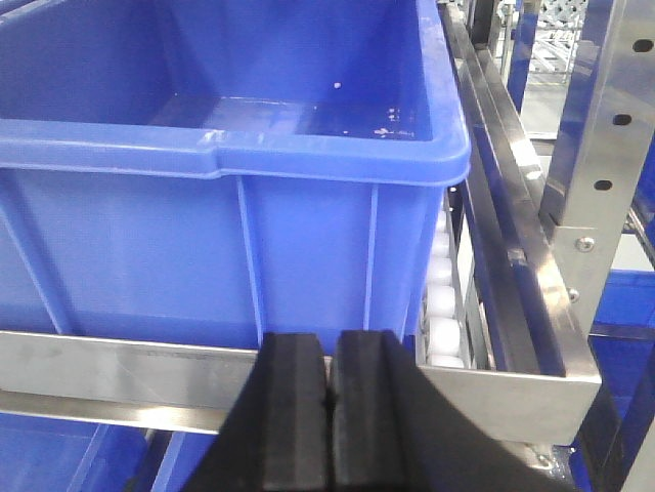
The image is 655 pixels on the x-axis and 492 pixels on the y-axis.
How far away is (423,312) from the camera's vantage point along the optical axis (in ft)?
1.323

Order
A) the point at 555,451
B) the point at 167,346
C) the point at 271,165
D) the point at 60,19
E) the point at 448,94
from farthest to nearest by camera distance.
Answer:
the point at 60,19, the point at 555,451, the point at 167,346, the point at 448,94, the point at 271,165

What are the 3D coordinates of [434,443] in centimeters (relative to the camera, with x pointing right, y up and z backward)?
(1.6, -3.1, -7.4)

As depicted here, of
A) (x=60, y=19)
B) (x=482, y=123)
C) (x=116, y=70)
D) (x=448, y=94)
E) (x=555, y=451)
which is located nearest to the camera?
(x=448, y=94)

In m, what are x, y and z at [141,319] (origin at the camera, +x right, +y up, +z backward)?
(-0.118, -0.057, -0.331)

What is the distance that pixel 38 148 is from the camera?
0.239 metres

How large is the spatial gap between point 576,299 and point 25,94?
1.583ft

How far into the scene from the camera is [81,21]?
483mm

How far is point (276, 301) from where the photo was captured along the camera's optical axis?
309 millimetres

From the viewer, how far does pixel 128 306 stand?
1.067ft

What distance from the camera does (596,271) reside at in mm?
420

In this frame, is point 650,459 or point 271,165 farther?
point 650,459

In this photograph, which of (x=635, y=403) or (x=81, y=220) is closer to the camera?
(x=81, y=220)

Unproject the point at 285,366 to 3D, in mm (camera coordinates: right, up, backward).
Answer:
(-8, -27, -100)

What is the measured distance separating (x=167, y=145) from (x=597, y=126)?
0.973 ft

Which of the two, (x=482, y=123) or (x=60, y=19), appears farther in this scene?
(x=482, y=123)

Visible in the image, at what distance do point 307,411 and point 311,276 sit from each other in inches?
8.13

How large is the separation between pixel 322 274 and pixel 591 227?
0.781 feet

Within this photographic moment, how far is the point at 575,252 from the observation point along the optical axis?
413 mm

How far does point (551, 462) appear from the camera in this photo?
0.370m

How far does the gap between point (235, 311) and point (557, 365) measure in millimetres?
205

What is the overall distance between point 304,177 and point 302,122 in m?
0.429

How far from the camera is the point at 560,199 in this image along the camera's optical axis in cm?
40.3
